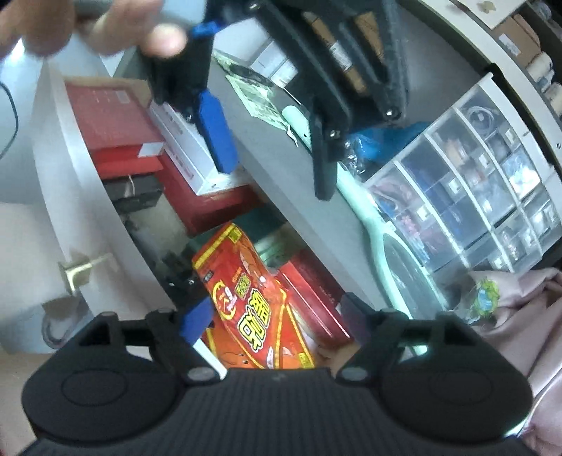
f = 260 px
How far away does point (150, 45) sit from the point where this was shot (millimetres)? Approximately 66 millimetres.
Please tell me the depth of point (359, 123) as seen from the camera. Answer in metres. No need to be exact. Its depth is about 0.10 metres.
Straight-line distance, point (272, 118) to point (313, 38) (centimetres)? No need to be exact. Somewhere around 32 centimetres.
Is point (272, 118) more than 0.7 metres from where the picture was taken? no
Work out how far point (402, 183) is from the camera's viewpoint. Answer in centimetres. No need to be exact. The depth is 46 centimetres.
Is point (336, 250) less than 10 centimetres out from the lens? no
